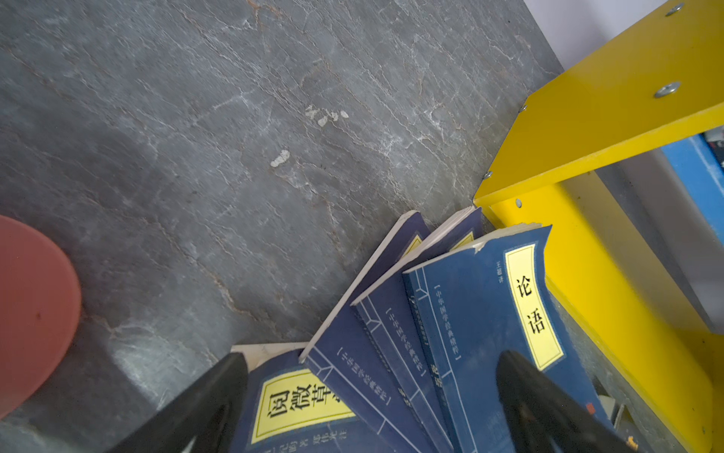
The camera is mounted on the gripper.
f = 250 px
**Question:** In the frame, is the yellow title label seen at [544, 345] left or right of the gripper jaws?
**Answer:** Right.

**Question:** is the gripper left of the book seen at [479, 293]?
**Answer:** Yes.

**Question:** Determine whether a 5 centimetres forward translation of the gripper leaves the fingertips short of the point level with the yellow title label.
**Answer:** Yes.

